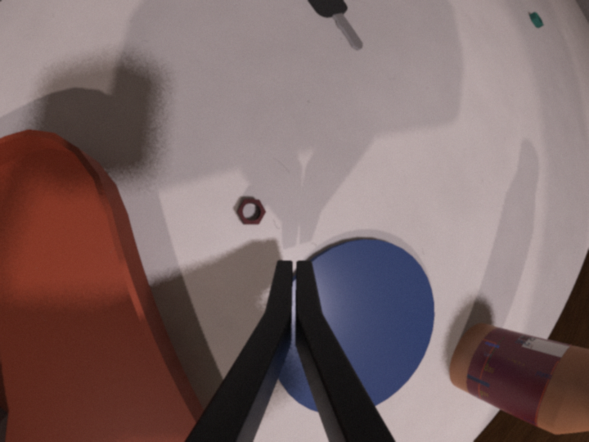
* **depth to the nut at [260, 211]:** 0.113 m
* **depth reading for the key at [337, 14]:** 0.130 m
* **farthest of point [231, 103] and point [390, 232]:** Point [390, 232]
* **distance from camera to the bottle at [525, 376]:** 0.098 m
